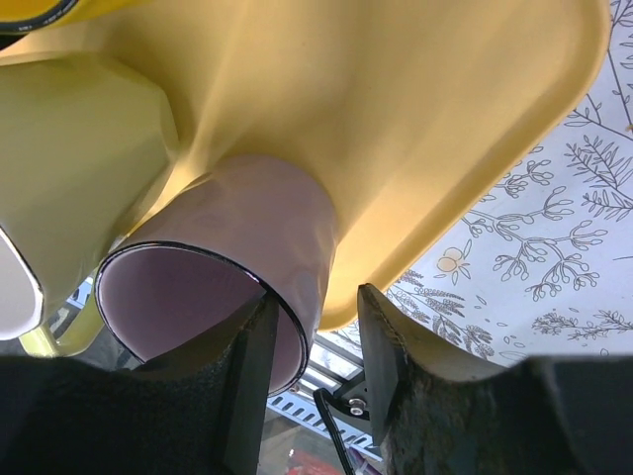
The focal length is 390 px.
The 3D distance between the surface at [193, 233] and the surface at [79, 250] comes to 4 cm.
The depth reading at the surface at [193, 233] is 13 cm.
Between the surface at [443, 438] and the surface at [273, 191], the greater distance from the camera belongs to the surface at [273, 191].
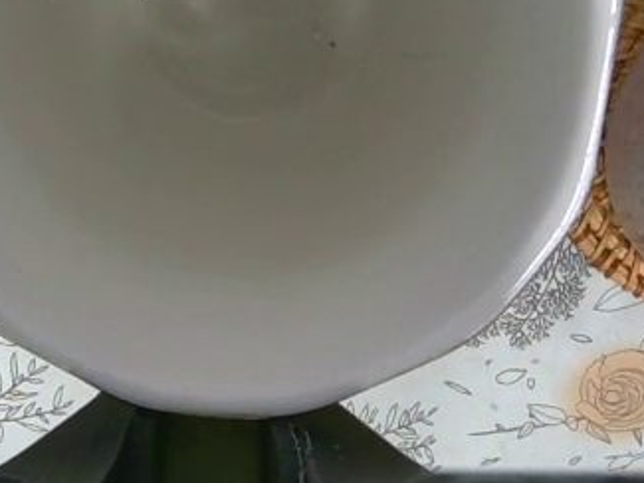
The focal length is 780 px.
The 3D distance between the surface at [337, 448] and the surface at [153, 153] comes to 5 cm.
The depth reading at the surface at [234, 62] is 12 cm.
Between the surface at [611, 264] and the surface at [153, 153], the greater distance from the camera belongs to the surface at [611, 264].
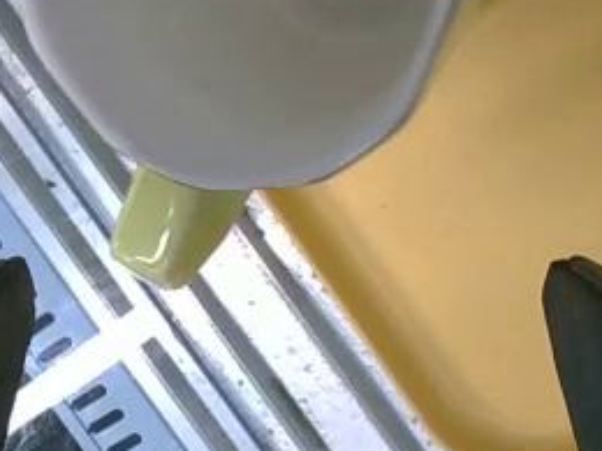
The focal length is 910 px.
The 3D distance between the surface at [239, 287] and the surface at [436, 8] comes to 17 cm.
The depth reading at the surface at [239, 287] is 30 cm.
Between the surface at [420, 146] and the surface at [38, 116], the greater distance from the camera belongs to the surface at [38, 116].
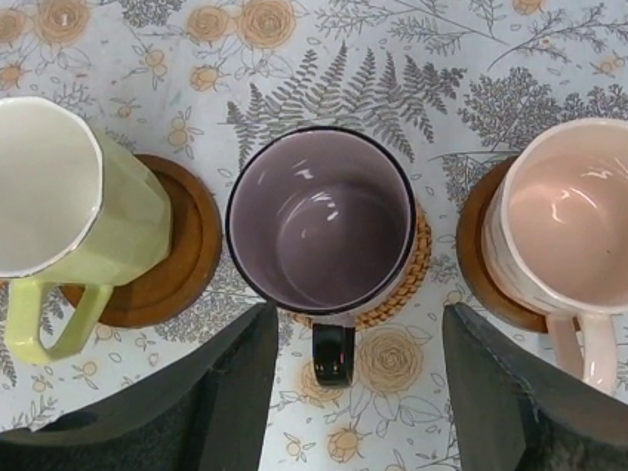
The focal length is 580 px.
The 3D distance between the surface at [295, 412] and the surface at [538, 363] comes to 26 cm.
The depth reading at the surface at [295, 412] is 34 cm.
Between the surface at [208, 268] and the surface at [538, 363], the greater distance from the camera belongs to the surface at [208, 268].
